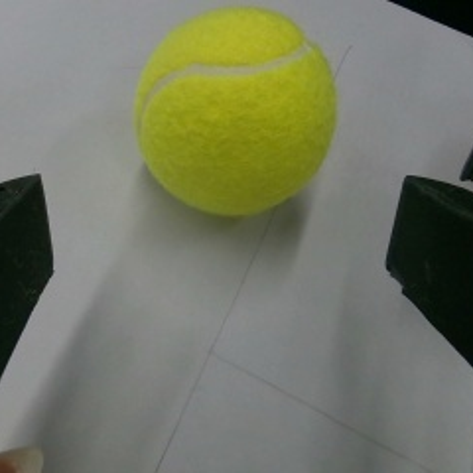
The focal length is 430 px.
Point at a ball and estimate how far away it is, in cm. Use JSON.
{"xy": [239, 109], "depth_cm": 11.5}
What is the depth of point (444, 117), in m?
0.22
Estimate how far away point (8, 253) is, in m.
0.08
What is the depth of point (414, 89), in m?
0.23
